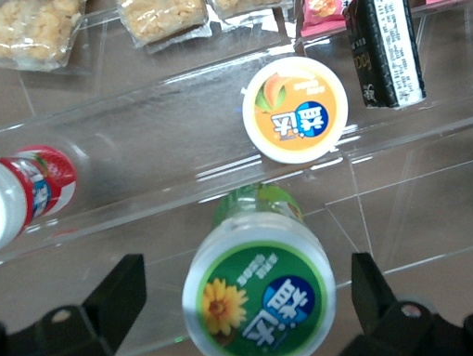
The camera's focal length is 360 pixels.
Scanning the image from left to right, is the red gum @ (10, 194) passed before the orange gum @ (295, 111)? yes
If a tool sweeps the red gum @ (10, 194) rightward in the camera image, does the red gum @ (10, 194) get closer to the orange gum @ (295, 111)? yes
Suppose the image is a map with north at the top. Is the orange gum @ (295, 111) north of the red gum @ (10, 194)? yes
